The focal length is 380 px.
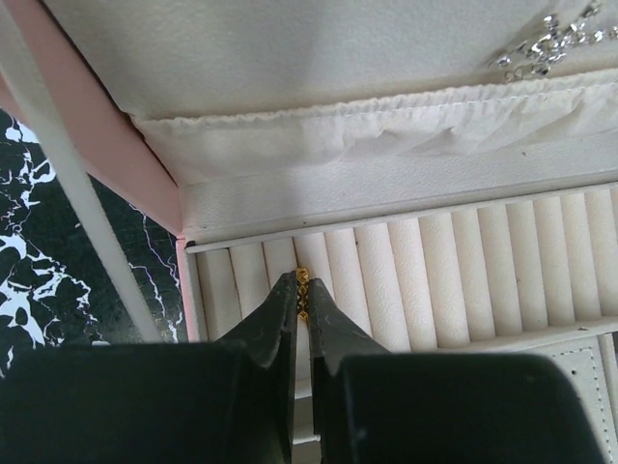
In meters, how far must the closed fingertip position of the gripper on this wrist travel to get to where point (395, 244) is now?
0.044

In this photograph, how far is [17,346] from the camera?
20.5 cm

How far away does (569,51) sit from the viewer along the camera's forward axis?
3.74 inches

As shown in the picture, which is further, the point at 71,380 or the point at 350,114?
the point at 350,114

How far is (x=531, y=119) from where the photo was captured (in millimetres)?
117

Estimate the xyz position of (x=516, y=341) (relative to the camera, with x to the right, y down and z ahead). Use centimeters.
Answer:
(8.8, 4.6, 16.0)

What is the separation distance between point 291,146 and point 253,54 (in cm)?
3.3

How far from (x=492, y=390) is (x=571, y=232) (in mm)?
176

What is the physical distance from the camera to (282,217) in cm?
14.3

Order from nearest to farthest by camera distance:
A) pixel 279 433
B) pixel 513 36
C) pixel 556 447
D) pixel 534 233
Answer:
1. pixel 556 447
2. pixel 279 433
3. pixel 513 36
4. pixel 534 233

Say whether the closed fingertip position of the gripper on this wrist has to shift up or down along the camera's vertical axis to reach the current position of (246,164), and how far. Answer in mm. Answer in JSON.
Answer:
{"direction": "up", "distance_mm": 42}

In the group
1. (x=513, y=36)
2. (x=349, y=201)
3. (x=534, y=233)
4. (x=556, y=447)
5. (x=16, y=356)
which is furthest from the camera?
(x=16, y=356)

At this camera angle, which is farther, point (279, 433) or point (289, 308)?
point (289, 308)

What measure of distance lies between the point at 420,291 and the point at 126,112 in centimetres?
12.9

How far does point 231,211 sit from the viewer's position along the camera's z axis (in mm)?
141

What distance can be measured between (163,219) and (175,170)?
0.054 ft

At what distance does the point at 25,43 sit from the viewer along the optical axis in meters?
0.055

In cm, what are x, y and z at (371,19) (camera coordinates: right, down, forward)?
(1.2, -4.3, 7.5)

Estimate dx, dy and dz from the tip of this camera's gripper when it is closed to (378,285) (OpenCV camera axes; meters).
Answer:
(0.031, 0.002, 0.011)

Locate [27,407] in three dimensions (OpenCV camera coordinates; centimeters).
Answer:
(-2.3, 1.4, 3.0)

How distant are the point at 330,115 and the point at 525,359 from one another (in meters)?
0.080

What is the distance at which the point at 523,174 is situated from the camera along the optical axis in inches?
6.10

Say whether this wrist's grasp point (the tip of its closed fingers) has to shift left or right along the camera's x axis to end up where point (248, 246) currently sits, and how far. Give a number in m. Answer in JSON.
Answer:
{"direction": "left", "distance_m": 0.023}

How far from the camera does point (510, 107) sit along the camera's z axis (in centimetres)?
11.1

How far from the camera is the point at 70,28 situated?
0.206 feet

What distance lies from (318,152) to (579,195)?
0.447 feet

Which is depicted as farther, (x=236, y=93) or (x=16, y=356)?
(x=16, y=356)
